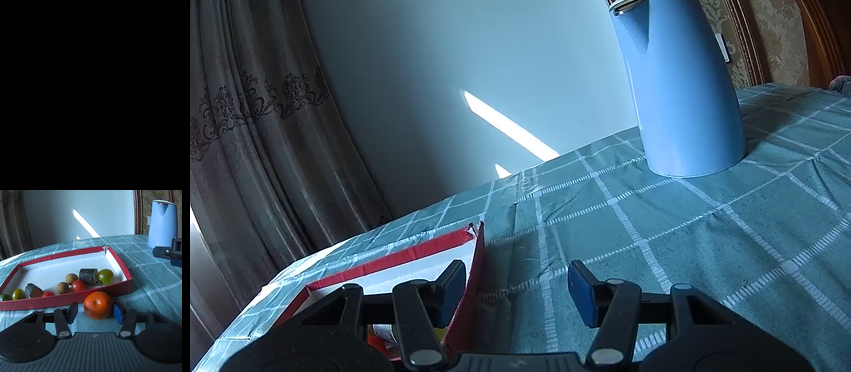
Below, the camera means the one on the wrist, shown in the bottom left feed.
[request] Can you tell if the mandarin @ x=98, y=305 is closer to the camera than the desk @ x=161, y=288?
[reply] yes
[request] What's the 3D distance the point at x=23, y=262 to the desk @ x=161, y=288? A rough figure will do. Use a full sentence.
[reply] Between the point at x=23, y=262 and the desk @ x=161, y=288, the distance is 42 centimeters.
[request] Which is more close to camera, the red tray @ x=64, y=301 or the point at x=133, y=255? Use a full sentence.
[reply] Out of the red tray @ x=64, y=301 and the point at x=133, y=255, closest to the camera is the red tray @ x=64, y=301.
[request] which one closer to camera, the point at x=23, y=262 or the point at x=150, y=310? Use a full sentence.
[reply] The point at x=23, y=262 and the point at x=150, y=310 differ in depth, and the closer of them is the point at x=150, y=310.
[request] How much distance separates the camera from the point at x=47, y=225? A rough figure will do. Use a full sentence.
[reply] The distance between the lens and the point at x=47, y=225 is 98 centimeters.
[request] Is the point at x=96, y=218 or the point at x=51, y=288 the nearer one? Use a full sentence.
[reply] Checking the point at x=96, y=218 against the point at x=51, y=288, the one with less depth is the point at x=51, y=288.
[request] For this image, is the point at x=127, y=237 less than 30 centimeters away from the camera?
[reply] no
